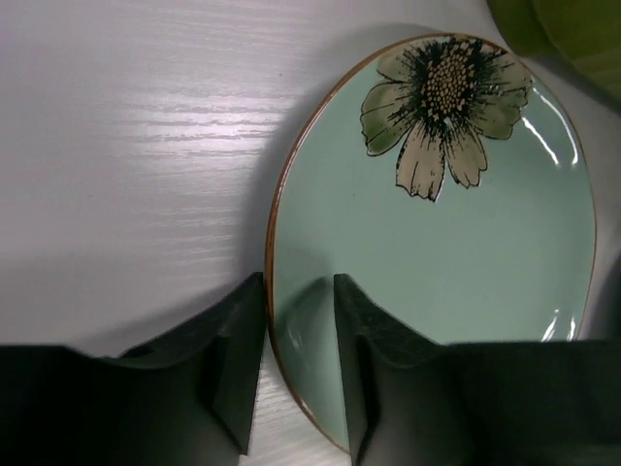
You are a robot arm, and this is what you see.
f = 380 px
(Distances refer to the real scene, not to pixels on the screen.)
- dist the spot at pixel (75, 159) to the spot at pixel (363, 63): 10.6 centimeters.
- dist the spot at pixel (594, 228) to the spot at pixel (165, 40): 24.1 centimeters.
- dist the spot at pixel (602, 133) to the spot at pixel (403, 414): 28.3 centimeters.
- viewer distance to the spot at pixel (363, 63): 14.4 centimeters.
- closer one (the spot at pixel (165, 40), the spot at pixel (403, 414)): The spot at pixel (403, 414).
- z offset the spot at pixel (602, 133) from the spot at pixel (75, 159): 12.4 centimeters.
- estimated depth of the spot at pixel (594, 228): 21.9 centimeters.
